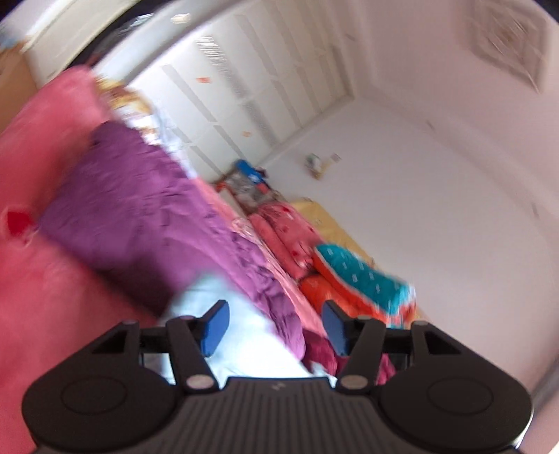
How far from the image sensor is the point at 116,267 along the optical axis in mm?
225

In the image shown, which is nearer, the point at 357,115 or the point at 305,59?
the point at 305,59

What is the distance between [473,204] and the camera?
6.057 ft

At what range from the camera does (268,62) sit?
2007 millimetres

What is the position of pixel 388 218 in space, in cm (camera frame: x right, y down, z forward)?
(95.0, -23.5, 212.6)

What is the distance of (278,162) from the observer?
2.82m

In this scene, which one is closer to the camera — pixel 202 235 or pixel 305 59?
pixel 202 235

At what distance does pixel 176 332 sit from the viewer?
0.08 metres

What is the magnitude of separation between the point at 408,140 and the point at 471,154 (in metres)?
0.71

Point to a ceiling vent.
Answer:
(507, 38)

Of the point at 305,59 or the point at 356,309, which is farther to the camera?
the point at 305,59

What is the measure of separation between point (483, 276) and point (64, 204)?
7.708ft

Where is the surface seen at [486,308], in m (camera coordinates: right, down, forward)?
(1.618, 0.488, 1.518)

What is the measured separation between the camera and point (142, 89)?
62.20 inches

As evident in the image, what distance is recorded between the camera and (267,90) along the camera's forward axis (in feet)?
7.35

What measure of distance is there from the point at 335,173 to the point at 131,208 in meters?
2.47

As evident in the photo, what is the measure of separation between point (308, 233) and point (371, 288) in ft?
2.04

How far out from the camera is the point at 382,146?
7.963 ft
